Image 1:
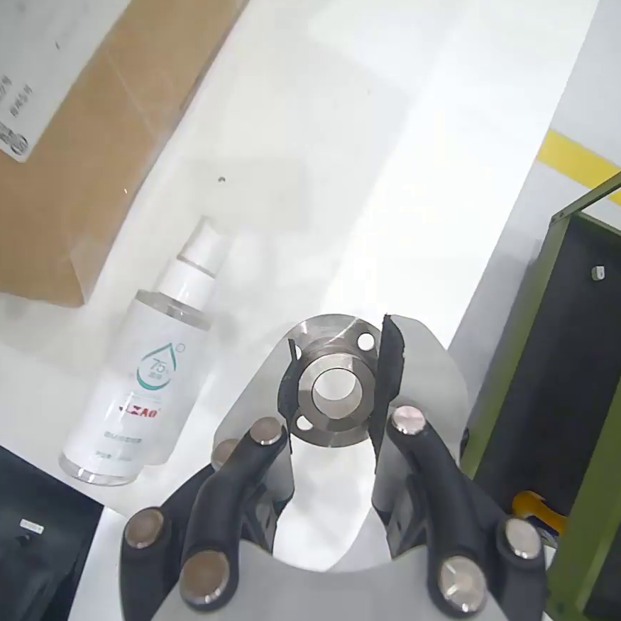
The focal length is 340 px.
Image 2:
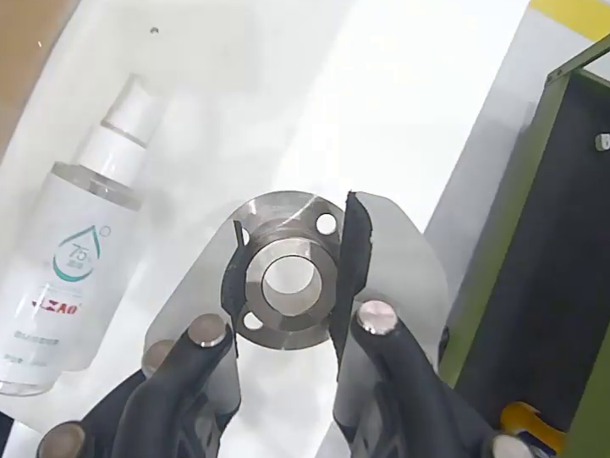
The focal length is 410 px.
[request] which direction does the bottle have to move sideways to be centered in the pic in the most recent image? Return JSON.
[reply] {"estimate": "right"}
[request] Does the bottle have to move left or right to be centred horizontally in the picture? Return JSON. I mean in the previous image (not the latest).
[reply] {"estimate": "right"}
